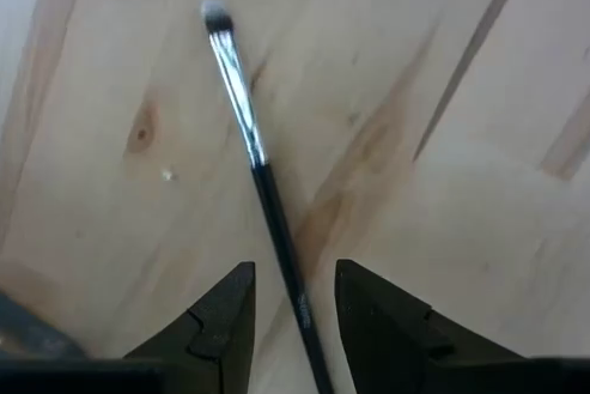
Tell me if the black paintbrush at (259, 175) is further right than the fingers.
No
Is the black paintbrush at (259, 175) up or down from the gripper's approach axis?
The gripper should go up.
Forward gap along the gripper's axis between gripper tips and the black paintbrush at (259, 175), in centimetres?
About 2.2 cm, forward only.
